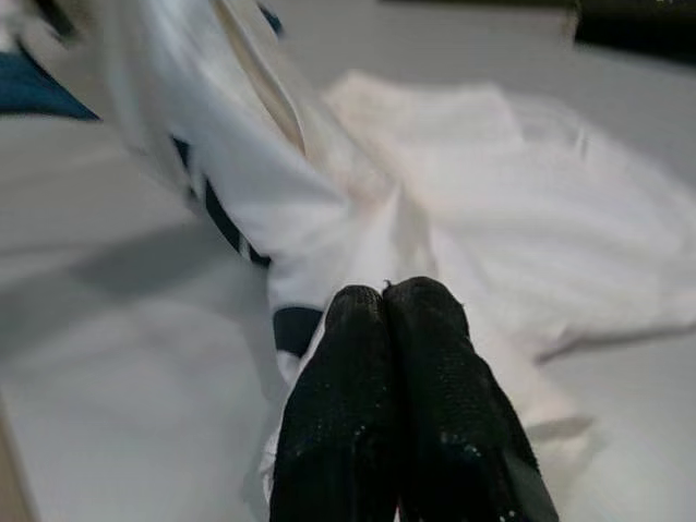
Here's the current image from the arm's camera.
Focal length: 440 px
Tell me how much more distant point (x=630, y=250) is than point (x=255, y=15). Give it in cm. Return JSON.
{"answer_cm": 3.5}

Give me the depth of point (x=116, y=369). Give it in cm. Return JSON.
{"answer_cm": 21.0}

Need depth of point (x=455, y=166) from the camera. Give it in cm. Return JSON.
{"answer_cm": 33.7}

